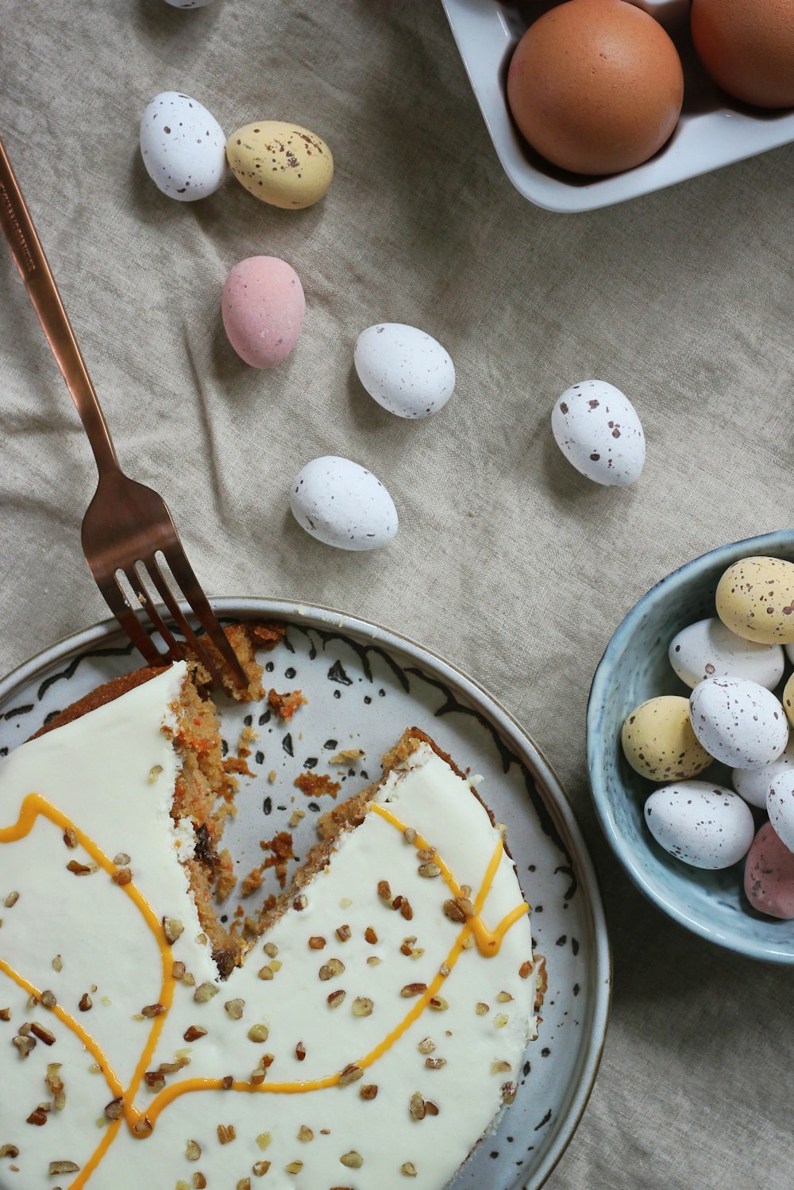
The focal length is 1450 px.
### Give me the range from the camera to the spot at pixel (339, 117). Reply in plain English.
From the viewpoint of this photo, the spot at pixel (339, 117) is 0.400 m away.

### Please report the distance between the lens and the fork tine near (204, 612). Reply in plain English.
The fork tine near (204, 612) is at a depth of 0.381 m.

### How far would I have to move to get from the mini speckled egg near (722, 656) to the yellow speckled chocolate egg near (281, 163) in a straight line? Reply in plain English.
A string stretched from the mini speckled egg near (722, 656) to the yellow speckled chocolate egg near (281, 163) would measure 0.172 m.

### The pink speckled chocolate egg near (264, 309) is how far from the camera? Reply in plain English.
The pink speckled chocolate egg near (264, 309) appears at a camera distance of 0.383 m.

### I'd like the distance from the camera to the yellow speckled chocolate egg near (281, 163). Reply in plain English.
The yellow speckled chocolate egg near (281, 163) has a depth from the camera of 0.380 m.

